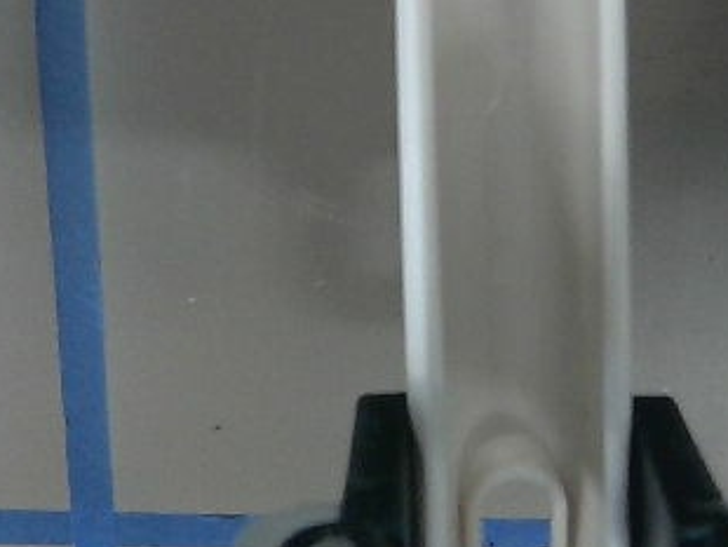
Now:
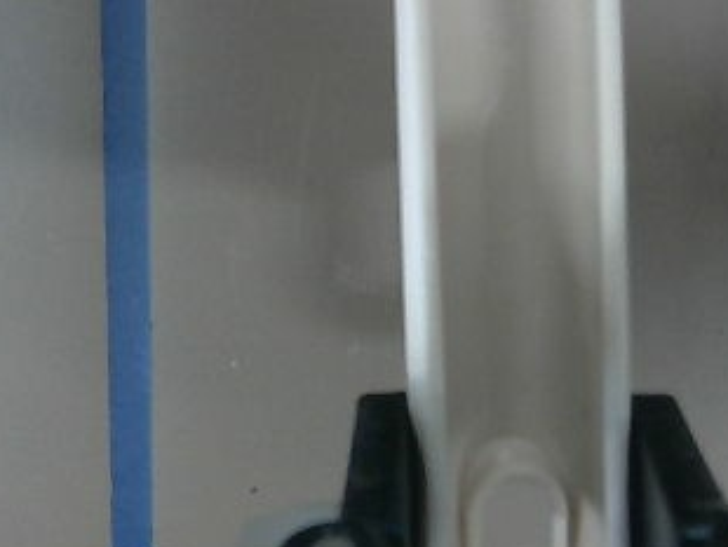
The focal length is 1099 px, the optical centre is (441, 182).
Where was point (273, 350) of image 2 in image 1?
[233, 285]
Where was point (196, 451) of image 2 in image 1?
[154, 390]
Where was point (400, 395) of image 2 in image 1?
on the gripper
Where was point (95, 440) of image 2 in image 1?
[45, 380]
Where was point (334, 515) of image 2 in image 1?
on the gripper
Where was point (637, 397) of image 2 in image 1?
on the gripper
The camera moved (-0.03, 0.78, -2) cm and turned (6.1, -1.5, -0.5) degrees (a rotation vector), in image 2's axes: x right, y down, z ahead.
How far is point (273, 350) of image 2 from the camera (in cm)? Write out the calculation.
Match in image 1: (233, 285)
Lens distortion: small
With the camera's turn undone = (233, 285) rotated by (-6.1, 1.5, 0.5) degrees = (258, 402)
Disparity in y = 402 − 350 = 52 px
Pixels from centre = 402 − 182 = 220 px
Depth = (focal length × move down − pixels from centre × move ahead) / disparity = (1099 × 0.78 − 220 × (-2)) / 52 = (857.22 − (-440)) / 52 = 1297.22 / 52 = 24.9 cm
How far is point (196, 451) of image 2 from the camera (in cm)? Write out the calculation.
Match in image 1: (154, 390)
Lens distortion: small
With the camera's turn undone = (154, 390) rotated by (-6.1, 1.5, 0.5) degrees = (175, 510)
Disparity in y = 510 − 451 = 59 px
Pixels from centre = 510 − 182 = 328 px
Depth = (focal length × move down − pixels from centre × move ahead) / disparity = (1099 × 0.78 − 328 × (-2)) / 59 = (857.22 − (-656)) / 59 = 1513.22 / 59 = 25.6 cm
